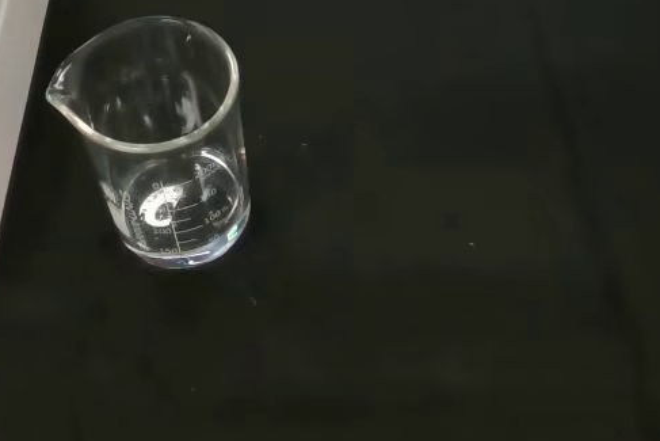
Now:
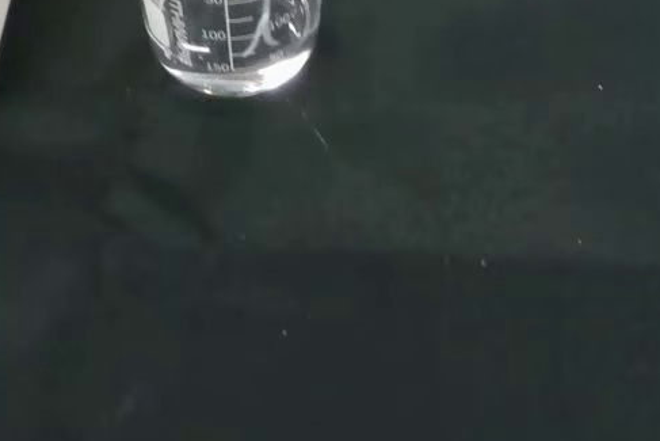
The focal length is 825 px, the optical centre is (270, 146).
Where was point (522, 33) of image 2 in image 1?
[412, 201]
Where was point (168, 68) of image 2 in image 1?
[131, 248]
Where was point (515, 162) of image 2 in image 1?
[406, 313]
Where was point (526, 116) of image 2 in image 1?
[415, 273]
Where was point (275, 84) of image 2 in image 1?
[218, 254]
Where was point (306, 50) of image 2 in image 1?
[241, 228]
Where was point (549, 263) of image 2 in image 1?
[432, 398]
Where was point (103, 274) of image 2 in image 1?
[83, 429]
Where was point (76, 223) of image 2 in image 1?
[61, 386]
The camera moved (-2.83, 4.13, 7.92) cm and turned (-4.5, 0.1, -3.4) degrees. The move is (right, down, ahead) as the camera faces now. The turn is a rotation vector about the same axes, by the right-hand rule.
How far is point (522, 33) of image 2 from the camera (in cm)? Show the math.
Match in image 1: (412, 201)
Lens distortion: small
With the camera's turn undone = (412, 201) rotated by (4.5, -0.1, 3.4) degrees = (409, 144)
Shift in x = 409 - 522 = -113 px
Pixels from centre = 409 - 270 = 139 px
Depth = (focal length * move right - pixels from centre * move ahead) / shift = (825 * (-2.83) - 139 * 7.92) / (-113) = (-2334.75 - 1100.88) / (-113) = -3435.63 / (-113) = 30.4 cm
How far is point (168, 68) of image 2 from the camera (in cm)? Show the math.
Match in image 1: (131, 248)
Lens distortion: small
With the camera's turn undone = (131, 248) rotated by (4.5, -0.1, 3.4) degrees = (127, 174)
Shift in y = 174 - 68 = 106 px
Pixels from centre = 174 - 146 = 28 px
Depth = (focal length * move down - pixels from centre * move ahead) / shift = (825 * 4.13 - 28 * 7.92) / 106 = (3407.25 - 221.76) / 106 = 3185.49 / 106 = 30.1 cm
